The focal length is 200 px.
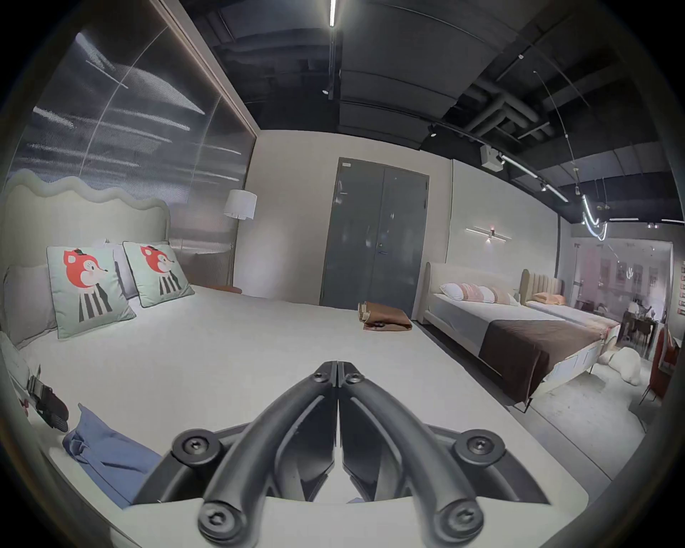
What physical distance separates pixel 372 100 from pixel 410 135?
2.991 ft

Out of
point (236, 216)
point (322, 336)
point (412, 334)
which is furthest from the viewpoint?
point (236, 216)

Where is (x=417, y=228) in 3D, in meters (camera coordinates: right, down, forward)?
(1.168, -0.722, 2.962)

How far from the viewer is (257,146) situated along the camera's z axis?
8.804 ft

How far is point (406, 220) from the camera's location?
2.94 metres

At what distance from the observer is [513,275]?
3099 mm

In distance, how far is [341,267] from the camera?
9.724ft

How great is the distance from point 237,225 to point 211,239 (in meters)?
0.71

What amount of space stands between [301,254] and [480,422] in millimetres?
2800

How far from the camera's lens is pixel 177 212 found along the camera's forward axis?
143.3 centimetres

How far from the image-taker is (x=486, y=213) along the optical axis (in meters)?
2.97

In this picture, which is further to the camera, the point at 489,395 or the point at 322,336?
the point at 322,336

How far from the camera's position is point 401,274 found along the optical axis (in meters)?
3.03

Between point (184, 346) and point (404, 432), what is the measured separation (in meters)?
0.75

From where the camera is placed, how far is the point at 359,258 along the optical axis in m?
2.97

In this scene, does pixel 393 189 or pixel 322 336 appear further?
pixel 393 189

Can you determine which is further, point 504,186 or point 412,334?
point 504,186

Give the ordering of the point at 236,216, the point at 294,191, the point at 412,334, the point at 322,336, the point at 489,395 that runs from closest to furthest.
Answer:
the point at 489,395 → the point at 322,336 → the point at 412,334 → the point at 236,216 → the point at 294,191

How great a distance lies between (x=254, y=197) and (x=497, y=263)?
4.08 m

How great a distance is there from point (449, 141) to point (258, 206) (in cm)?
350.1

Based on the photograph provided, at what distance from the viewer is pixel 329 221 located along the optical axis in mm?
2871

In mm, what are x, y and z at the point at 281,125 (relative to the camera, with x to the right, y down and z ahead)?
(-1006, -2475, 2660)

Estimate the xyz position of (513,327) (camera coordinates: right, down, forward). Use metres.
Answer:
(1.424, 0.436, 1.262)
